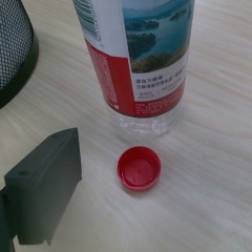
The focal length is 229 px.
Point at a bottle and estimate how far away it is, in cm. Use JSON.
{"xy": [140, 58], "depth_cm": 12.3}
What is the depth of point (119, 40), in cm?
11.4
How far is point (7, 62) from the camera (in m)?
0.211
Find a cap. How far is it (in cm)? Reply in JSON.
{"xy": [138, 168], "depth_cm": 17.8}
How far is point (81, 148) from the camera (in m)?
0.193
